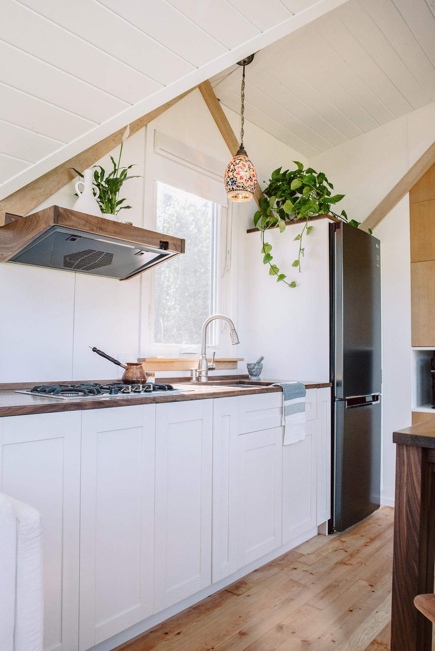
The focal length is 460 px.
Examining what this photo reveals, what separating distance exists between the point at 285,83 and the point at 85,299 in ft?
6.64

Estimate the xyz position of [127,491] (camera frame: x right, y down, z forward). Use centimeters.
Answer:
(-32, 59, 162)

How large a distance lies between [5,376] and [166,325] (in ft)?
3.43

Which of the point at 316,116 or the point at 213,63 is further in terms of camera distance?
the point at 316,116

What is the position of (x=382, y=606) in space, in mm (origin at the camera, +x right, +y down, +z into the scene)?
(707, 1206, 1969)

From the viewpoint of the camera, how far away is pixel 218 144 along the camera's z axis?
10.4 feet

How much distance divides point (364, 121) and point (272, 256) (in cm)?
137

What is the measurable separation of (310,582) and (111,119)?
223 cm

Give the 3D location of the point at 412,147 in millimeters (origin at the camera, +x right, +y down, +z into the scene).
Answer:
(1467, -1342, 3457)

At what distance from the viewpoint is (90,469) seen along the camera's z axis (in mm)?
1509

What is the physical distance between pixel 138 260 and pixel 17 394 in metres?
0.82

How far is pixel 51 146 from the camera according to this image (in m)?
1.80

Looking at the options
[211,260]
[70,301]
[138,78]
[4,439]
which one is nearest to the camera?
[4,439]

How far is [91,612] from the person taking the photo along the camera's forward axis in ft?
4.91

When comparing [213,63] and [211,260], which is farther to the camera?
[211,260]

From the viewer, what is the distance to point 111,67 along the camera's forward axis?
5.27ft

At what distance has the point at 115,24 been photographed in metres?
1.46

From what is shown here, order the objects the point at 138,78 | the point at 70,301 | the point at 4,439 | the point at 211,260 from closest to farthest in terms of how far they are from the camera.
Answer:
the point at 4,439, the point at 138,78, the point at 70,301, the point at 211,260

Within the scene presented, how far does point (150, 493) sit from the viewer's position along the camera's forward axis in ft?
5.57

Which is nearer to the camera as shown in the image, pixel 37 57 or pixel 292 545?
pixel 37 57

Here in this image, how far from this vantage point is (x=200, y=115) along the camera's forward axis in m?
3.01

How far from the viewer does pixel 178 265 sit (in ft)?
9.52

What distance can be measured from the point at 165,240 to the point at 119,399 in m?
0.83
